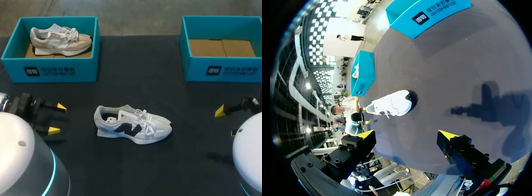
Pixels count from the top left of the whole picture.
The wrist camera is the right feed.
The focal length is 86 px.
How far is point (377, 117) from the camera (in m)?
0.623
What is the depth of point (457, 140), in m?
0.071
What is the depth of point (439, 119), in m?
0.283
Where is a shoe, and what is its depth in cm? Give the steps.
Position in the image: (393, 103)
Edges: (385, 96), (393, 115)
Size in the image = sqrt((393 - 385)^2 + (115 - 96)^2) = 21 px
Physical size ≈ 9.1 cm
Depth = focal length * physical size / size in the image = 86 * 9.1 / 21 = 37.3 cm
